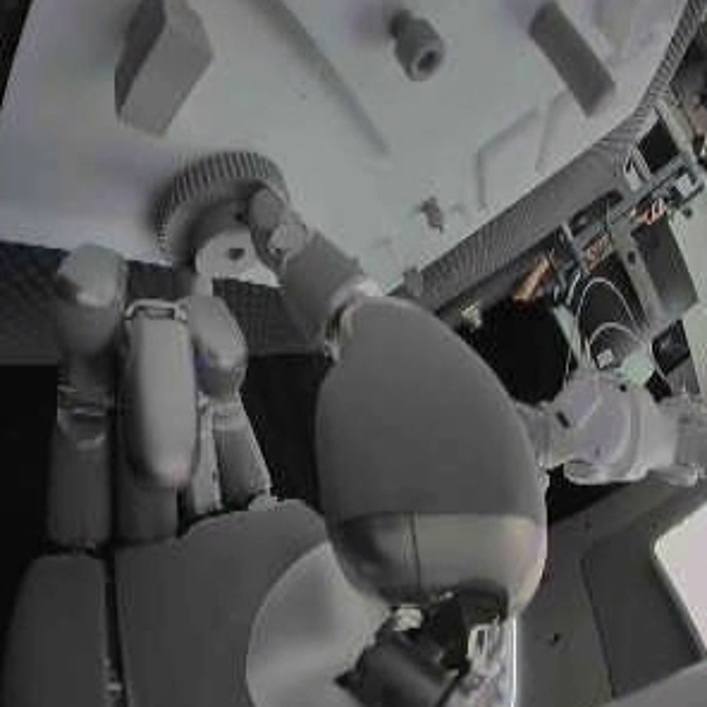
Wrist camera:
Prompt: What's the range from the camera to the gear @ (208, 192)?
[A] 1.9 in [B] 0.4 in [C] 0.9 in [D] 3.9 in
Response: [D] 3.9 in

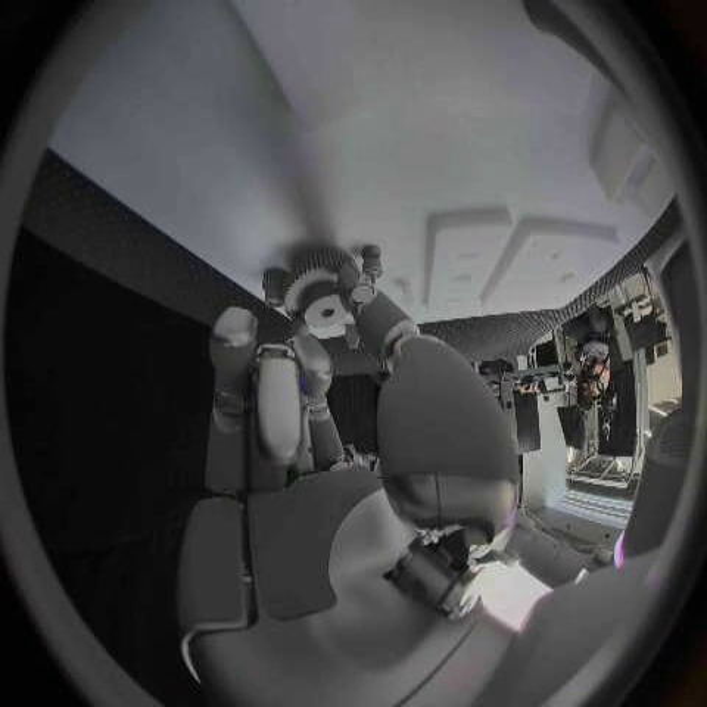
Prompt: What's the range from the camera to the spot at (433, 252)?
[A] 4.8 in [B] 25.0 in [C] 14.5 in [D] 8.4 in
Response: [A] 4.8 in

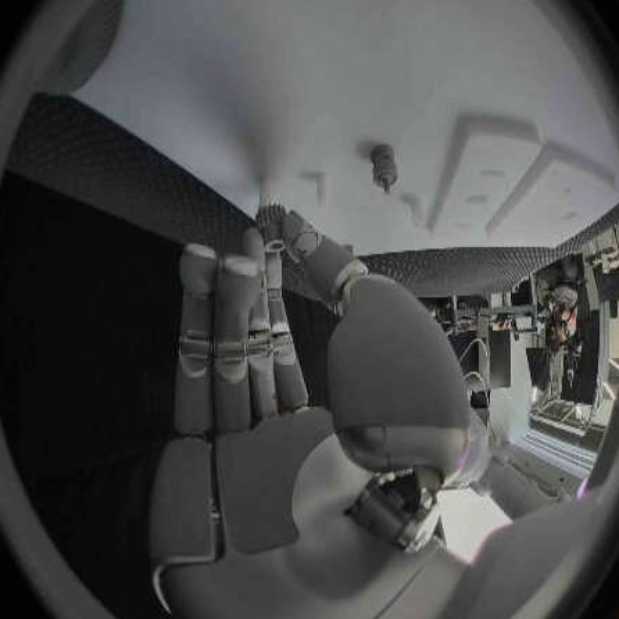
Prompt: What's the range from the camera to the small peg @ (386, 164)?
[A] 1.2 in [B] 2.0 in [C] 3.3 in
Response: [C] 3.3 in

